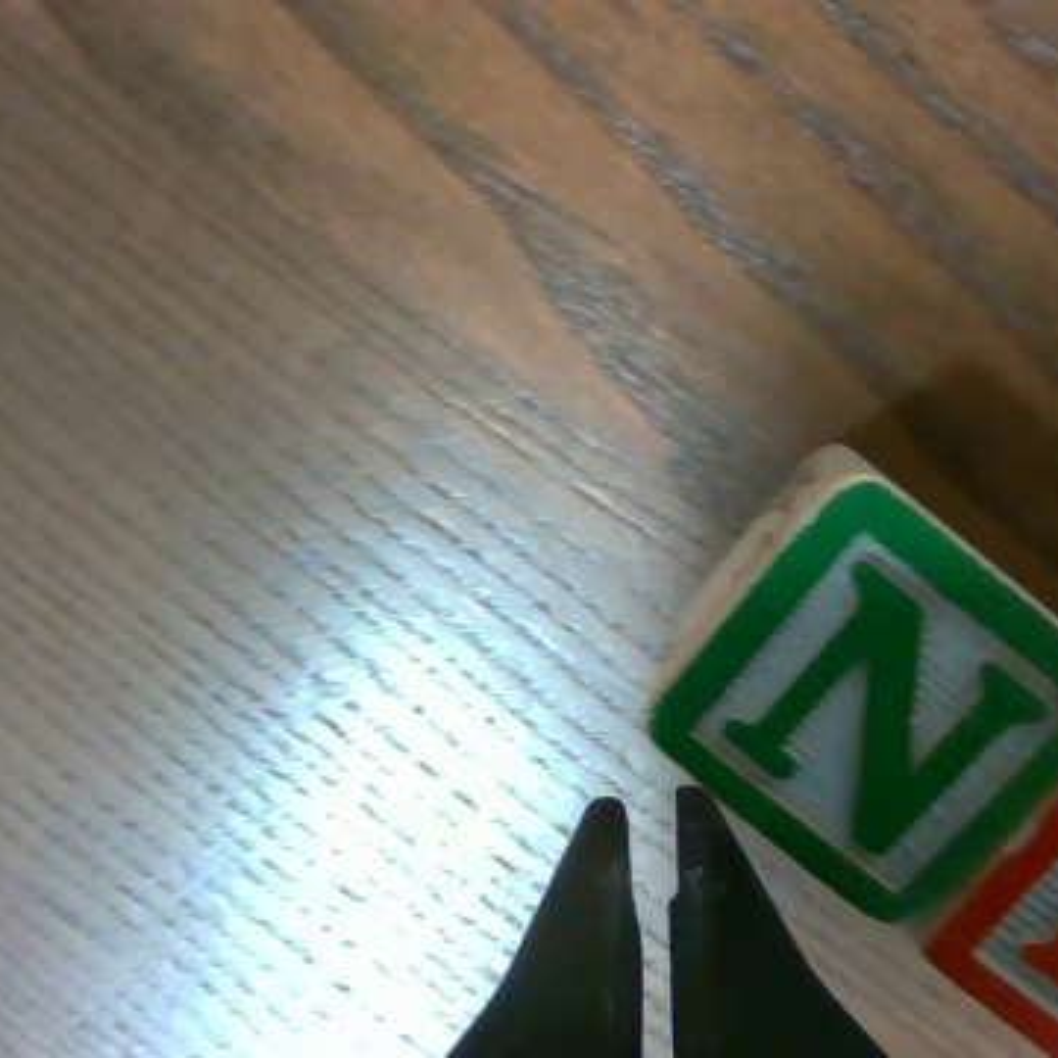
The breadth of the green block is about 1.2 inches.
The green block is at a depth of 3.1 inches.
